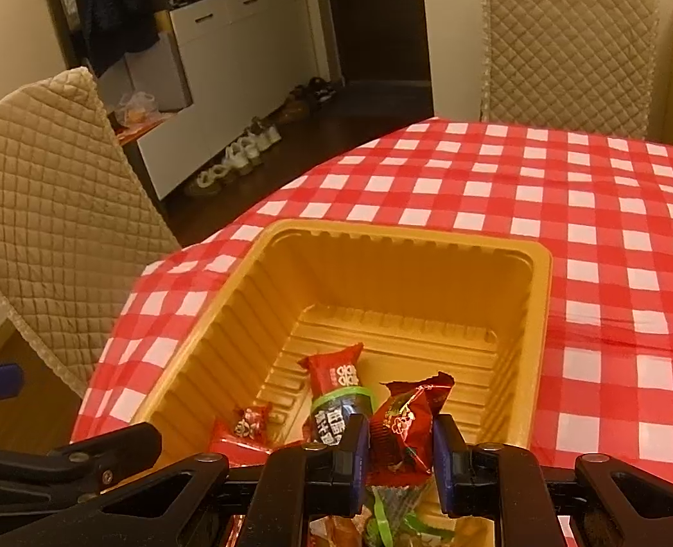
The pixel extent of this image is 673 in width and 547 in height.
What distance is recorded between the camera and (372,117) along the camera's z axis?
8.885ft

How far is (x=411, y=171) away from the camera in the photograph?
1.762ft

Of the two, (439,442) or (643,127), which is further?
(643,127)

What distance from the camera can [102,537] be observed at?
0.190 ft

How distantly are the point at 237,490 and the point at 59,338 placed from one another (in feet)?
2.724

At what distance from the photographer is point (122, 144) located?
1886 millimetres

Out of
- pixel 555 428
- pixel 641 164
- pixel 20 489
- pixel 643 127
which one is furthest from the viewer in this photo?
pixel 643 127

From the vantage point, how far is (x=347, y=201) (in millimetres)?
512

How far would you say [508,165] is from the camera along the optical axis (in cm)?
52.0

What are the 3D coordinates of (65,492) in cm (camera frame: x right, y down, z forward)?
(-8.2, 6.1, 11.4)

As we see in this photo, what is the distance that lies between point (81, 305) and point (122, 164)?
0.295 m

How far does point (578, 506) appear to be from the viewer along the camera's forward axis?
0.242ft

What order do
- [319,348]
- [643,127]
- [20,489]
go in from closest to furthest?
[20,489]
[319,348]
[643,127]

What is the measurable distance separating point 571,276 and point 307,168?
204.4 centimetres

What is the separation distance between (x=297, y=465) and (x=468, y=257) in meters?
0.257

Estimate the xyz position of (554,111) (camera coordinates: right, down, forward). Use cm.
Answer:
(52.6, -41.4, 105.5)

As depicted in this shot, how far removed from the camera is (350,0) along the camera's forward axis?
9.389 feet

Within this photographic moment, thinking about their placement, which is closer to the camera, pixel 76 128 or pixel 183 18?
pixel 76 128

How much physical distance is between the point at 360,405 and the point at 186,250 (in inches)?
13.16

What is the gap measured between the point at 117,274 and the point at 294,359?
69.8 centimetres

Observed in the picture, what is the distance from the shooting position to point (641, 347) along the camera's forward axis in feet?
0.954

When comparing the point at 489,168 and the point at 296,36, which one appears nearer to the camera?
the point at 489,168

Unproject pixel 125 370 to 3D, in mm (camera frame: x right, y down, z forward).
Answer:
(-188, 81, 388)
